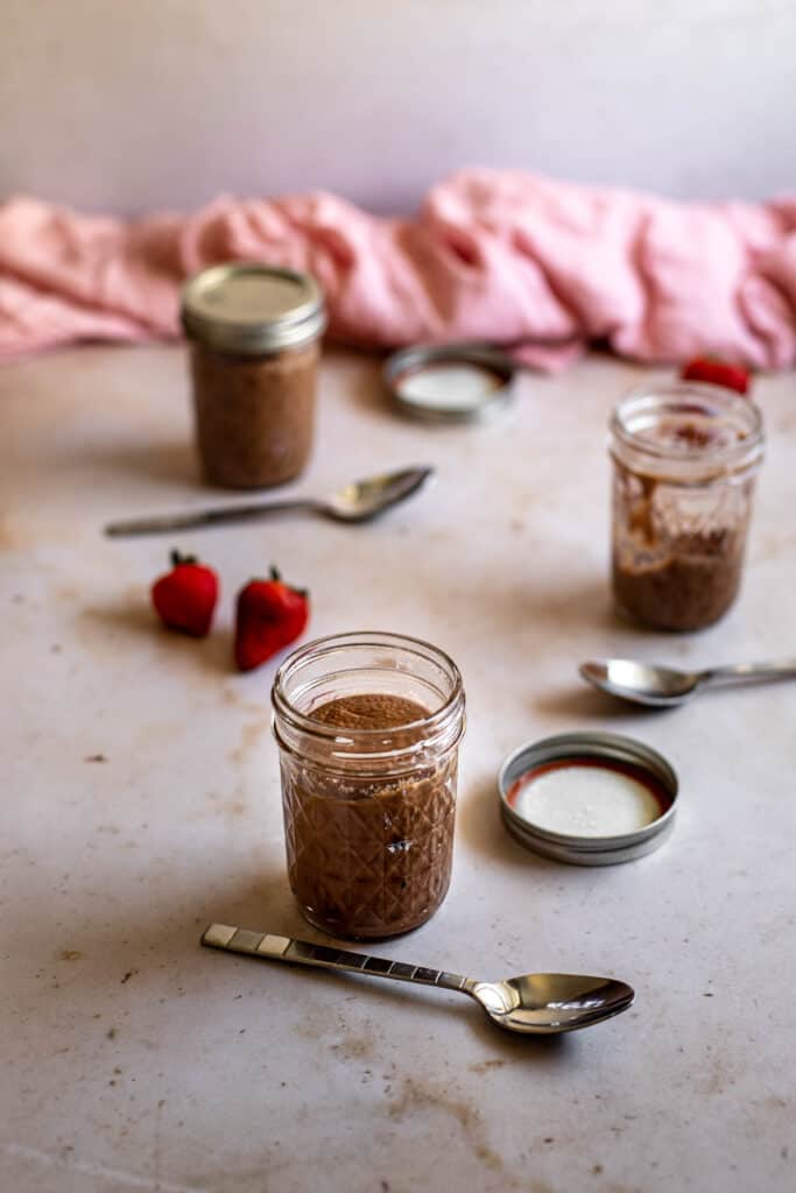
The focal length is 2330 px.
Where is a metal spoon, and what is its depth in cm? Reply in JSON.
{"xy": [495, 999], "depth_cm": 84.4}
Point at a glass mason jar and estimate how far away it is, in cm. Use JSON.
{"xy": [367, 779], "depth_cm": 84.5}
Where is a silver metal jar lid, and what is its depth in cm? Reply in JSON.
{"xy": [593, 756], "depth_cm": 96.6}
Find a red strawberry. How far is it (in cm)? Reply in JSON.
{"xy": [267, 619], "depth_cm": 102.3}
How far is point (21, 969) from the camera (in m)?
0.86
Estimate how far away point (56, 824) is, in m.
0.93
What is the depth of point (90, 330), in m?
1.33
